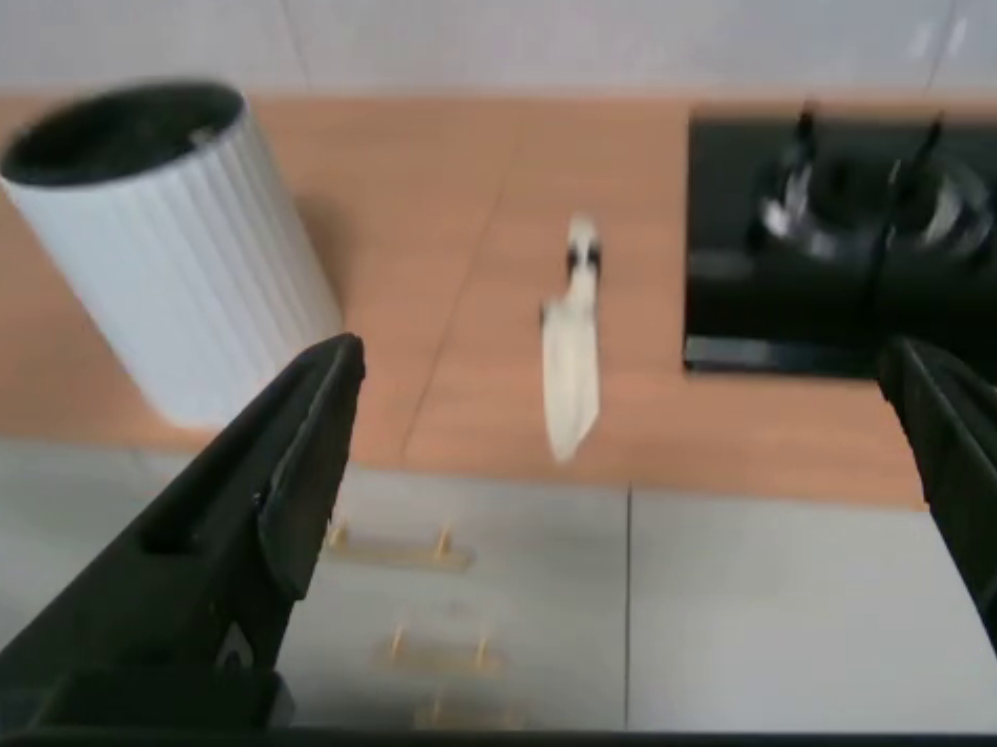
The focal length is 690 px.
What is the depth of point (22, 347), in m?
0.574
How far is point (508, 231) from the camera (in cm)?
64.9
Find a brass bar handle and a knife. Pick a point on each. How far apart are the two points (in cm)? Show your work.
Brass bar handle: pixel (431, 659), depth ≈ 83.0 cm
Knife: pixel (565, 313), depth ≈ 54.7 cm
Difference across the image ≈ 42.9 cm
Depth difference = 83.0 − 54.7 = 28.3 cm
Straight-line distance = √(difference across the image² + depth difference²) = √(42.9² + 28.3²) = 51.4 cm
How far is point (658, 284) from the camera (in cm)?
58.4
